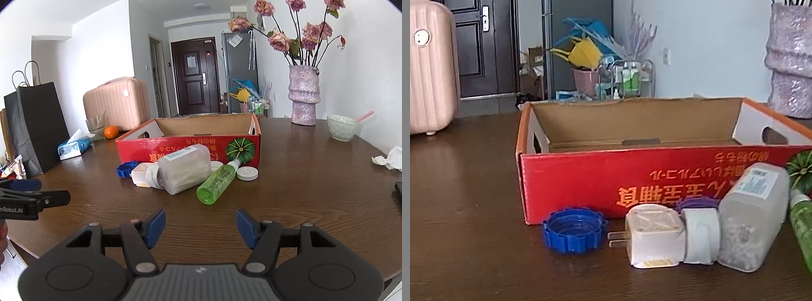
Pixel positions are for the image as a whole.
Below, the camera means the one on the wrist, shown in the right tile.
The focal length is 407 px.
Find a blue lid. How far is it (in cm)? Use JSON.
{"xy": [574, 229], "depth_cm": 34.4}
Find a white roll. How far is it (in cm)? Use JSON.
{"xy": [700, 235], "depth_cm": 29.6}
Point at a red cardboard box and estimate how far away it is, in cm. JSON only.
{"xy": [675, 182], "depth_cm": 37.7}
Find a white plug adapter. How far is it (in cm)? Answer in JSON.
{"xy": [654, 236], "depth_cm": 30.4}
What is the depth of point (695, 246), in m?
0.298
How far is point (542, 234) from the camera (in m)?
0.365
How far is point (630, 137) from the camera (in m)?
0.585
